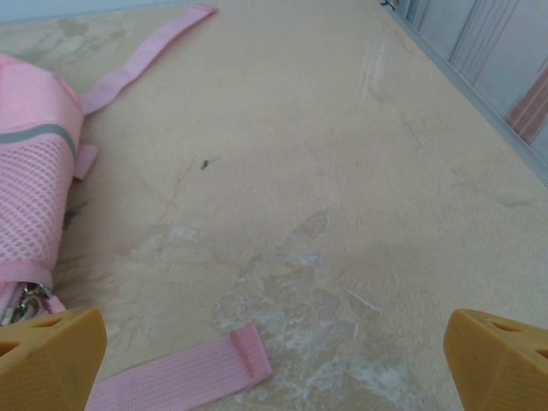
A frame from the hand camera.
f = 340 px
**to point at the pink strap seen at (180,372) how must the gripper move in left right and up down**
0.047 m left; 0.070 m down

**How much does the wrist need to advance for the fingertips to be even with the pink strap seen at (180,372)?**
0.040 m

